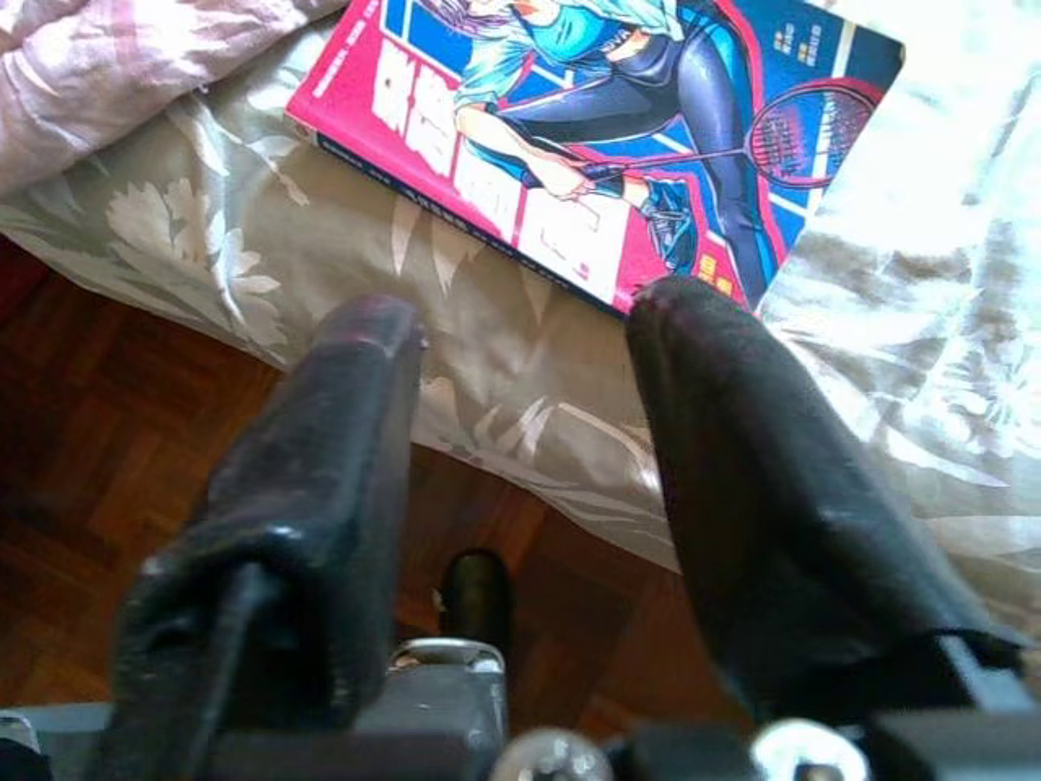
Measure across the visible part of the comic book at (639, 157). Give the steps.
True span: about 20.5 cm
Edges: (340, 157), (844, 157)
Apparent span = 844 - 340 = 504 px
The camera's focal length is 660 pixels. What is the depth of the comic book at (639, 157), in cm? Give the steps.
Distance = focal length * true span / apparent span = 660 * 20.5 / 504 = 26.8 cm
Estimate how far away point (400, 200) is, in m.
0.274
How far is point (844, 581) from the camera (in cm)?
6.9
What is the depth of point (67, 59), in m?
0.261
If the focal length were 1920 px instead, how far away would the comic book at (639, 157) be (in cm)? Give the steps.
Distance = focal length * true span / apparent span = 1920 * 20.5 / 504 = 78.1 cm
